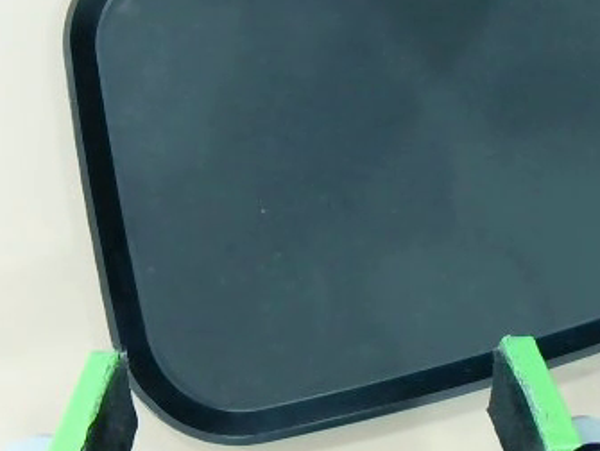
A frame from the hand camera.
How far from the camera would you say pixel (523, 262) is? Roughly is fine.
Roughly 30 centimeters.
What distance is pixel (291, 63) from the camera at? Roughly is fine.
Roughly 32 centimeters.
Where along the depth axis is pixel (246, 224), counting from the camera? Roughly is fine.
Roughly 31 centimeters.
